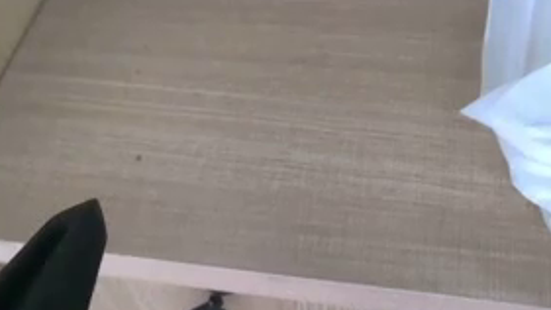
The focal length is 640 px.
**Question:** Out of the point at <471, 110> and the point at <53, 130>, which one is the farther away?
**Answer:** The point at <53, 130>.

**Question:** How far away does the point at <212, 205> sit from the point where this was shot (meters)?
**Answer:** Approximately 0.374 metres.

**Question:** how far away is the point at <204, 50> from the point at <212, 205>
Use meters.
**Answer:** Approximately 0.128 metres.

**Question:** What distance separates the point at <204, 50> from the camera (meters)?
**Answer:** Approximately 0.453 metres.

